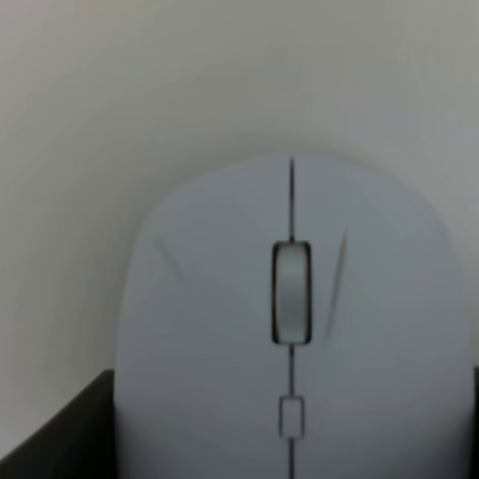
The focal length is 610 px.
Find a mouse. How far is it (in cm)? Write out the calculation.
Pixel: (295, 336)
Edge pixels: (121, 315), (469, 315)
Size in pixels = 469 - 121 = 348 px
Actual size ≈ 5.3 cm
Distance from the camera = focal length * actual size / size in pixels = 610 * 5.3 / 348 = 9.3 cm
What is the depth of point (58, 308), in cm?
11.8
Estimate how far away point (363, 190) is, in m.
0.094
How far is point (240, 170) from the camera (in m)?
0.096
